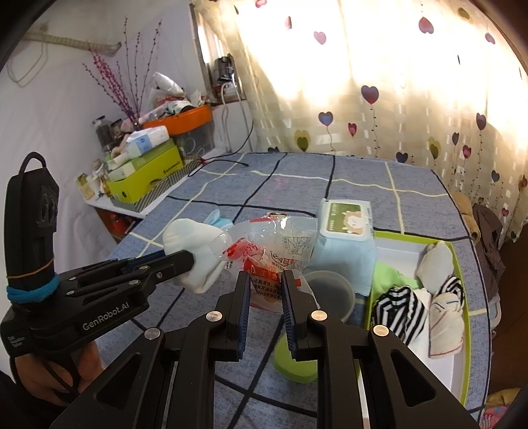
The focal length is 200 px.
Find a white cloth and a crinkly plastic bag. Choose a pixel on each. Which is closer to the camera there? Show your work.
White cloth: pixel (184, 234), depth ≈ 17.5 cm
Crinkly plastic bag: pixel (266, 246), depth ≈ 13.0 cm
Depths: 13.0 < 17.5
Closer: crinkly plastic bag
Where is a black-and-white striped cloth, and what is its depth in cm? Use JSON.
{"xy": [398, 309], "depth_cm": 17.8}
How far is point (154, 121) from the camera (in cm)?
64.2
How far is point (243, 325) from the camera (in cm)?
8.0
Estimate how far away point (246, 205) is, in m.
0.45
